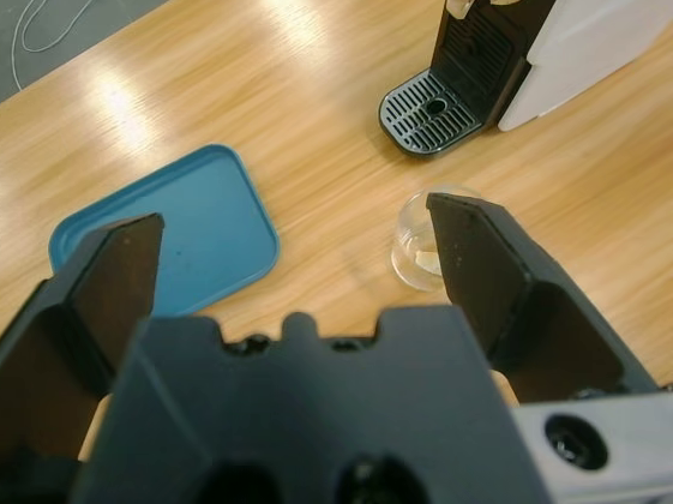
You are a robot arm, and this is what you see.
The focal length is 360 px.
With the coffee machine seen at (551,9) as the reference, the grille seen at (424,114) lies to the left in the picture.
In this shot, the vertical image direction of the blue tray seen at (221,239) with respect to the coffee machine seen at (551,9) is down.
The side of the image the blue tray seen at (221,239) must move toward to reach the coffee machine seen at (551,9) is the right.
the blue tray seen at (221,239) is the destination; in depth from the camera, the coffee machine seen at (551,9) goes farther
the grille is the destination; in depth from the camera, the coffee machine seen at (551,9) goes farther
